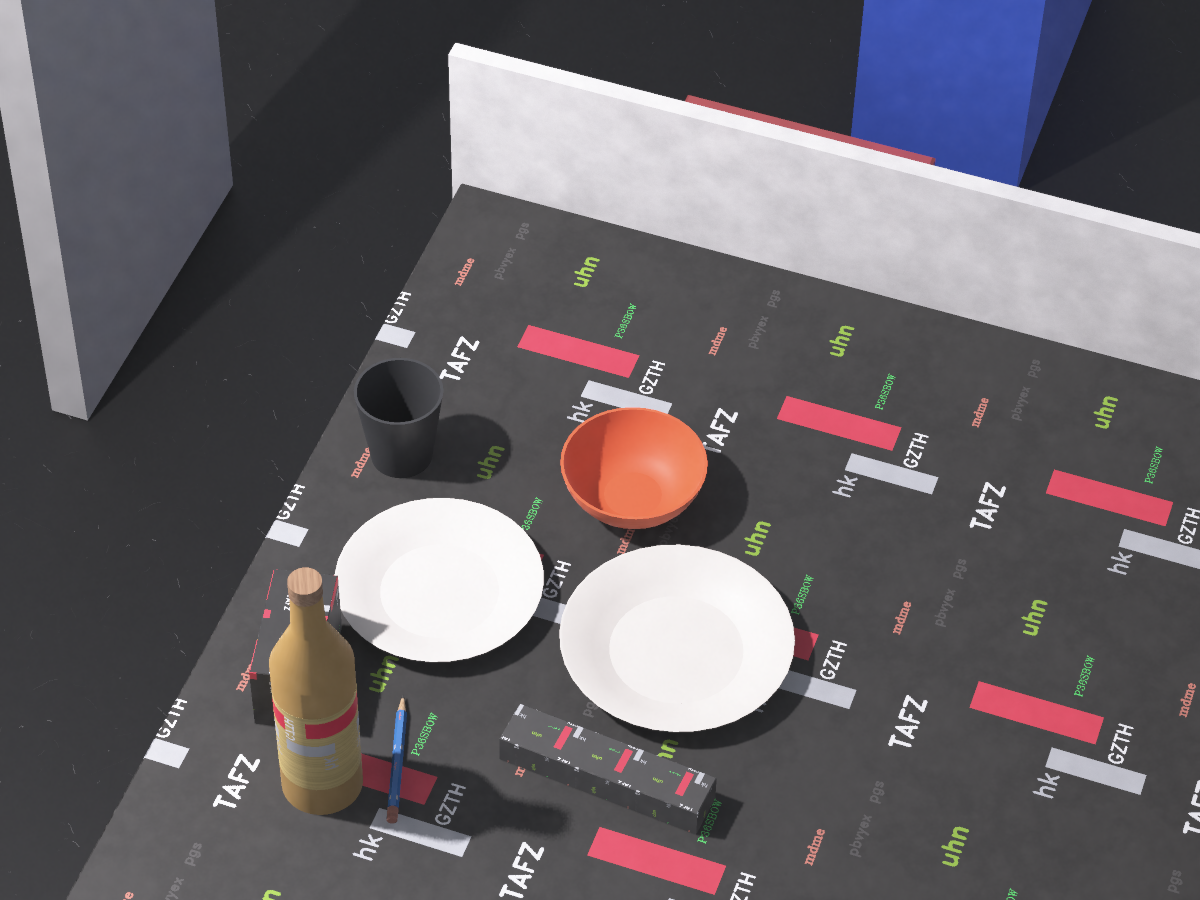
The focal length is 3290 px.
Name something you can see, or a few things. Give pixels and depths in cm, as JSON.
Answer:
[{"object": "bottle", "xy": [315, 704], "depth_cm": 291.8}, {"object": "plate", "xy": [677, 638], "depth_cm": 318.3}]

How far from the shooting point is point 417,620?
319.3 centimetres

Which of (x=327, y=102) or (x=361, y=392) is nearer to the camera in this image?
(x=361, y=392)

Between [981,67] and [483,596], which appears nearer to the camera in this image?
[483,596]

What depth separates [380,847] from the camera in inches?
119.14

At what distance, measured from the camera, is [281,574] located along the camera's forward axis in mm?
3129

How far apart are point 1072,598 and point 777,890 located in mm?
455

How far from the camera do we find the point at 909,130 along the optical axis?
15.934 feet

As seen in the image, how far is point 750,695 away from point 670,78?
2.071 metres

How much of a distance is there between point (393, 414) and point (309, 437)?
123.1cm

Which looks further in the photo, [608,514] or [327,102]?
[327,102]

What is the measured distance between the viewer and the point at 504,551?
127.60 inches

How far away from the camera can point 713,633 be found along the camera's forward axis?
3.188m

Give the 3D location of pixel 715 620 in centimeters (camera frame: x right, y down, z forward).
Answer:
(11.2, 16.6, 319.8)

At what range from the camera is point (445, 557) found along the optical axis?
3245mm

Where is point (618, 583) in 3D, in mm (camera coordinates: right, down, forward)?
(18, 130, 3213)

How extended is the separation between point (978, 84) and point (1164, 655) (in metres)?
1.722

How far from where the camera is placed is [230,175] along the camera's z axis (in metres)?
4.844
